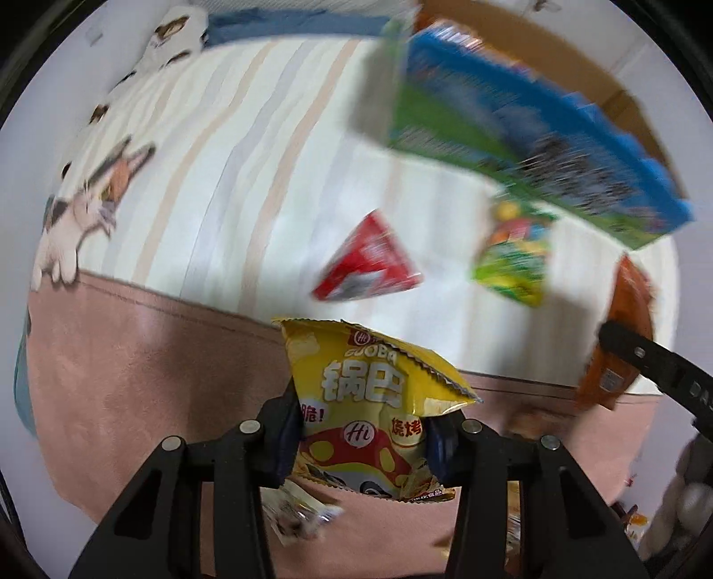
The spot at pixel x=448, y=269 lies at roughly 18.8 cm from the camera.
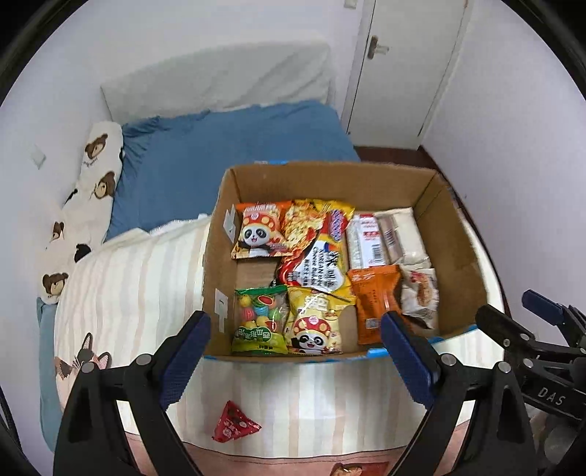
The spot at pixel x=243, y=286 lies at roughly 31.1 cm from the camera.
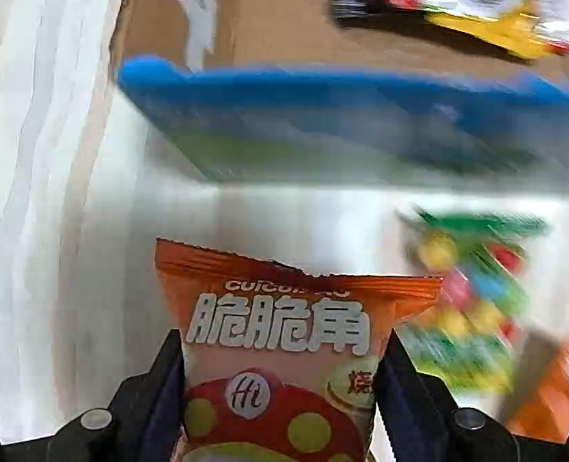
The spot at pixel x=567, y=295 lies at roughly 16.4 cm from the camera.
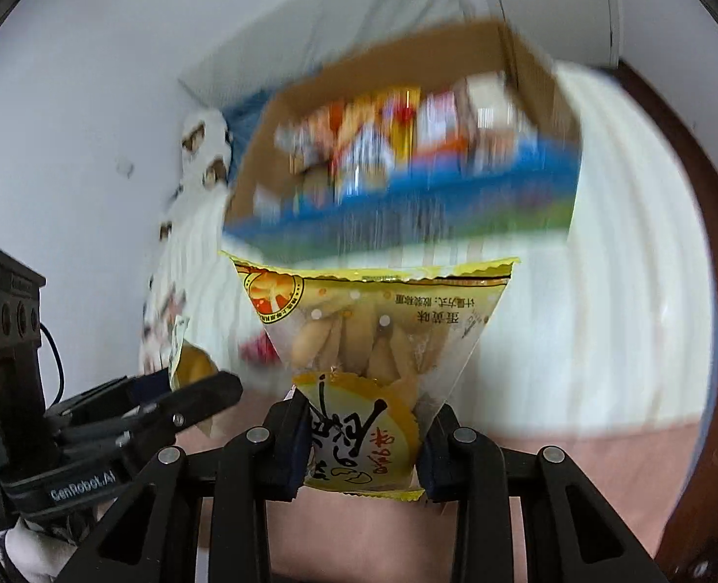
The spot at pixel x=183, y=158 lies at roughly 120.1 cm from the camera.
